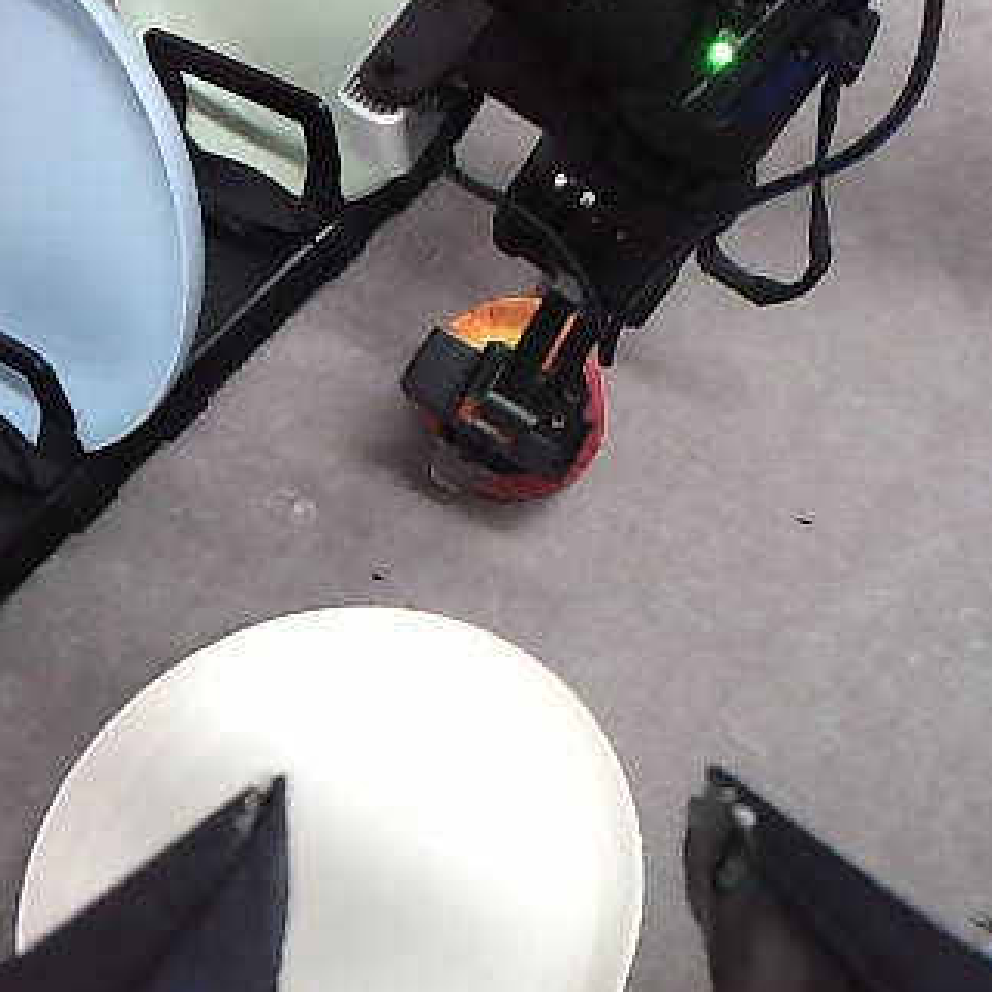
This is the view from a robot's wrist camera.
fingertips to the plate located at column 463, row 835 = 36.1 cm
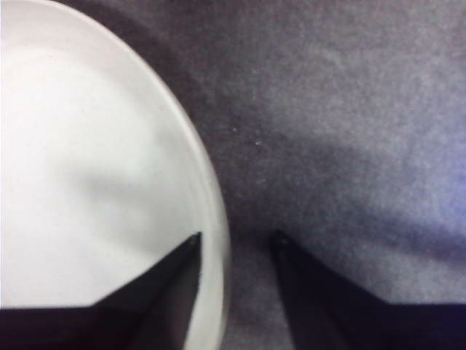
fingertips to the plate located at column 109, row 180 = 6.3 cm
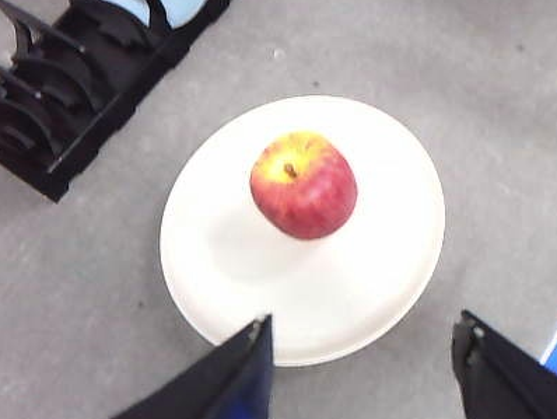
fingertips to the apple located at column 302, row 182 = 27.6 cm
